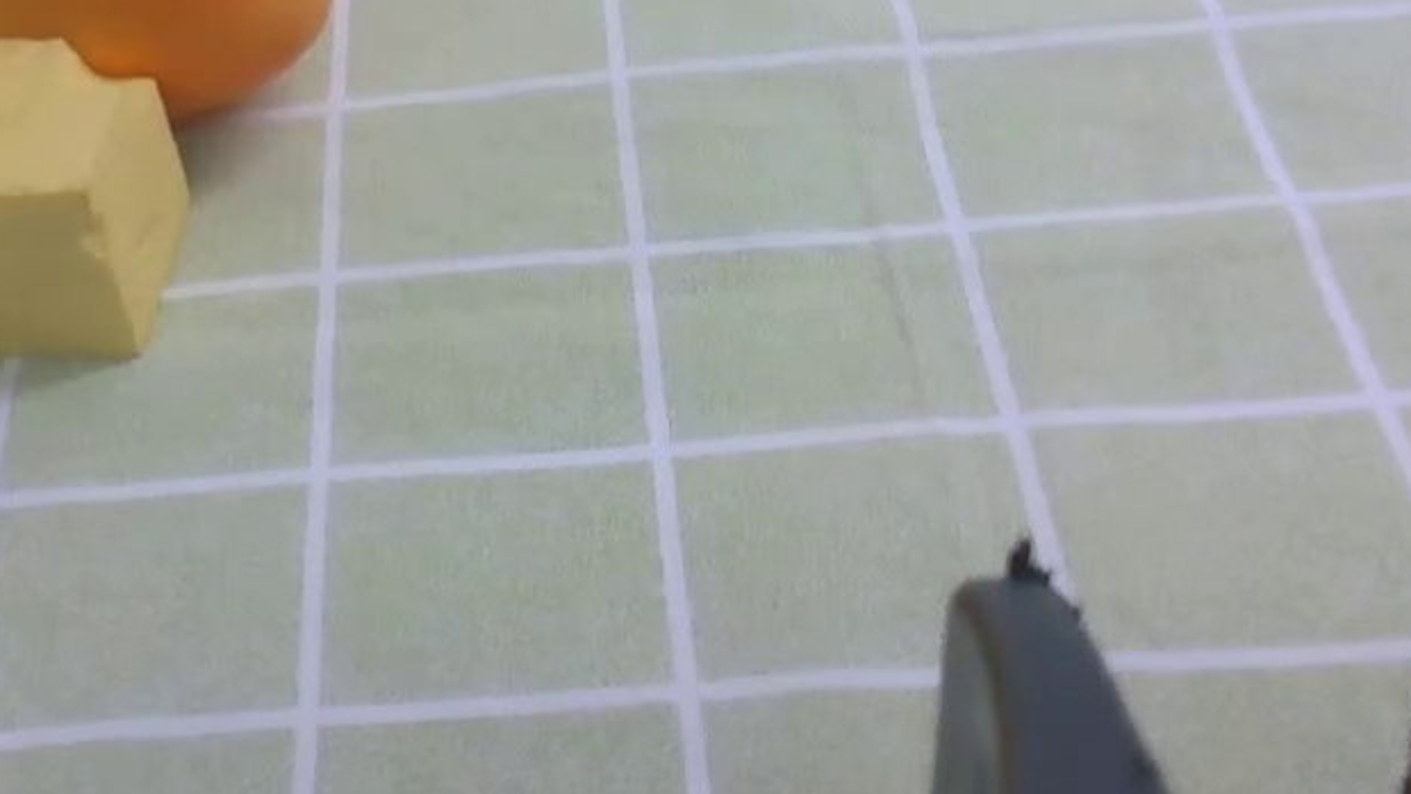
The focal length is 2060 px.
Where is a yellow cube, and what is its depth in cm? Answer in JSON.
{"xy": [28, 169], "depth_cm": 29.3}
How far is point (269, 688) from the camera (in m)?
0.267
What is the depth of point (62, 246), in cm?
29.7
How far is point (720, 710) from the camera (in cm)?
25.5
